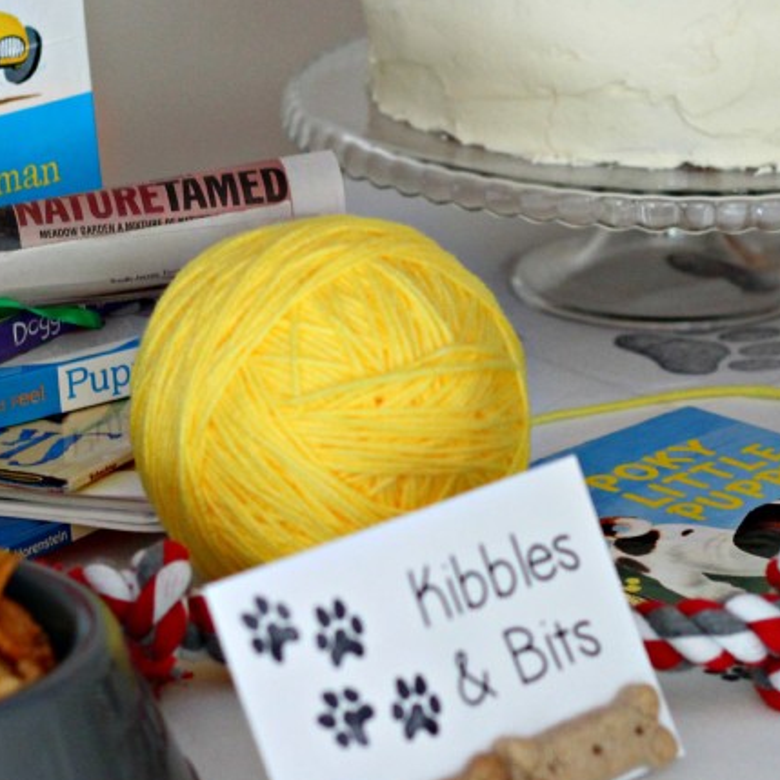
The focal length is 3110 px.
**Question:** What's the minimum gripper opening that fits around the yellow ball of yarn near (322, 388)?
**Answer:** 13.1 cm.

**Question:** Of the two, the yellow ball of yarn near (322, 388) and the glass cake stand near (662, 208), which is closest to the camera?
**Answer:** The yellow ball of yarn.

